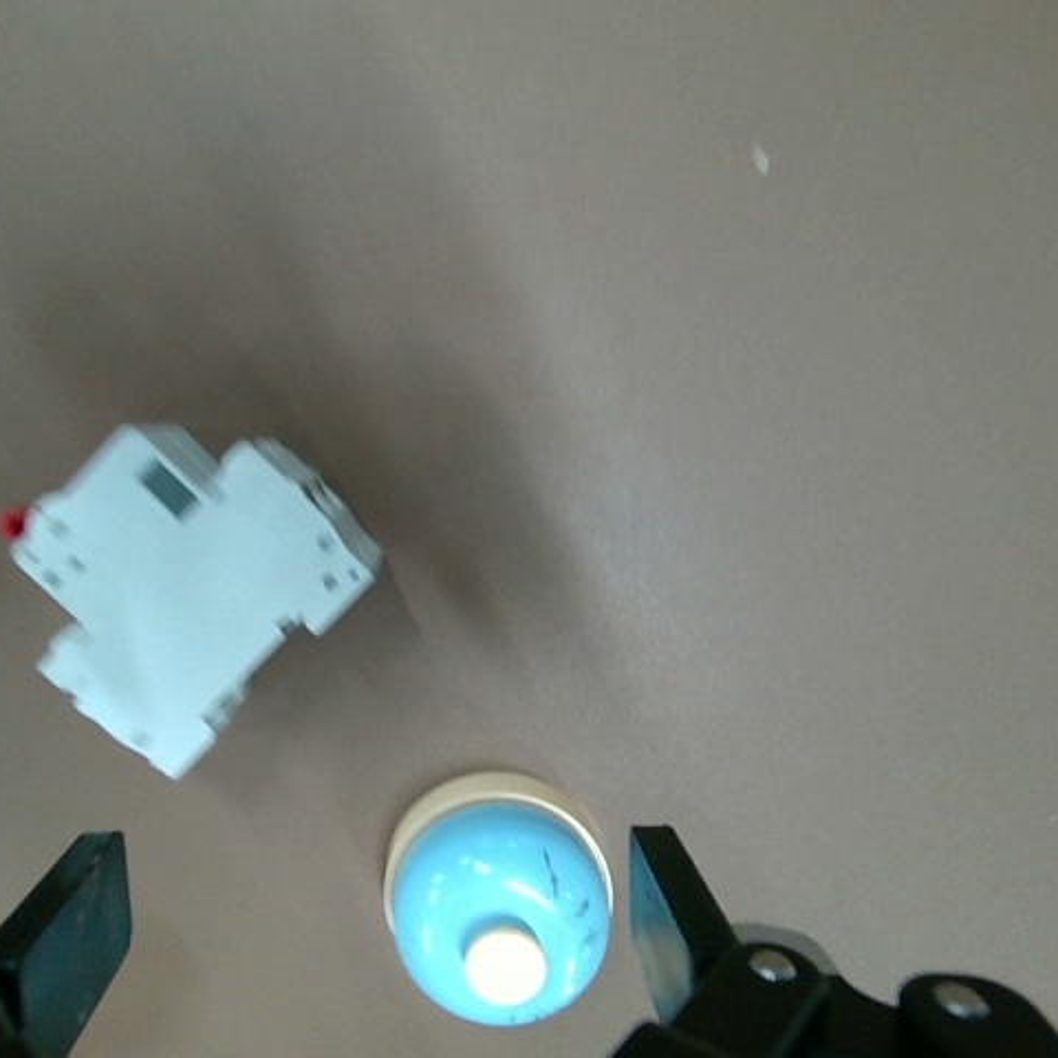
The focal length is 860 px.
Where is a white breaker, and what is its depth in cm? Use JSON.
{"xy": [188, 560], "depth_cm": 20.1}
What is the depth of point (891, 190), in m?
0.219
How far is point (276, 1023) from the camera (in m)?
0.255
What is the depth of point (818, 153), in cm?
21.8
